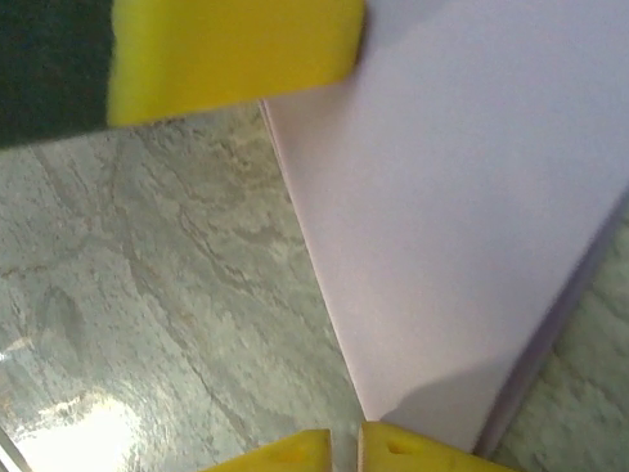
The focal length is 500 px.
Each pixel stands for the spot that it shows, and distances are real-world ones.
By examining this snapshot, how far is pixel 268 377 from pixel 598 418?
0.065 m

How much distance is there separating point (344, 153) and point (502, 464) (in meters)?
0.058

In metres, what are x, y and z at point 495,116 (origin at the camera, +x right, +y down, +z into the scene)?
(0.026, -0.017, 0.072)

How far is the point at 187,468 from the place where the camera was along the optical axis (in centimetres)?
13.2

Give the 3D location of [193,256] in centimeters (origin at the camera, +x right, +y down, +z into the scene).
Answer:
(-2.8, 0.5, 11.9)

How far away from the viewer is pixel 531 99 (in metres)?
0.068

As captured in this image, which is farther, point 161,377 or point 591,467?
point 161,377

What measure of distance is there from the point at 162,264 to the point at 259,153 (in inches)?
1.71

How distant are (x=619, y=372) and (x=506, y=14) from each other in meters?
0.052

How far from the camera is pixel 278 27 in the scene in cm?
6.9

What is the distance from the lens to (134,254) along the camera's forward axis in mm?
135

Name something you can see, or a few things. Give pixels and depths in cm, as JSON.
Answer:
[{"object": "paper", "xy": [495, 197], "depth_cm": 7.2}]

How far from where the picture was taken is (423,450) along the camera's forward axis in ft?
0.252

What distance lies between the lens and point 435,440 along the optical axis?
82 millimetres

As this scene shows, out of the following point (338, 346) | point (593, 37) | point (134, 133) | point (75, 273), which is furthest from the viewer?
point (75, 273)

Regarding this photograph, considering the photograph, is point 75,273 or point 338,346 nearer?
point 338,346

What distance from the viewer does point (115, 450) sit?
0.156m

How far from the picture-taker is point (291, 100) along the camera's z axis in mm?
95
